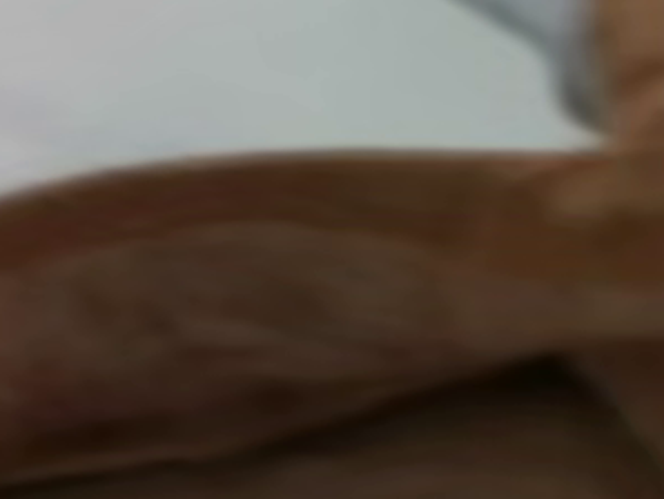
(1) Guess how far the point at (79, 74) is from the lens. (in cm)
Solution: Roughly 58.6 cm.
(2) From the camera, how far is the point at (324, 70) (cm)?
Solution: 56.2 cm from the camera.
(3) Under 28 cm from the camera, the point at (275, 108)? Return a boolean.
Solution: False
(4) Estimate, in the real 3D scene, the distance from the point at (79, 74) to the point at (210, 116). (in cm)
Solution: I get 7.6 cm.
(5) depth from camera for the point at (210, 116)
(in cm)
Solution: That's 54.5 cm.
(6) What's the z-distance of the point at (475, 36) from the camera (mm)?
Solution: The camera is 564 mm from the point at (475, 36).
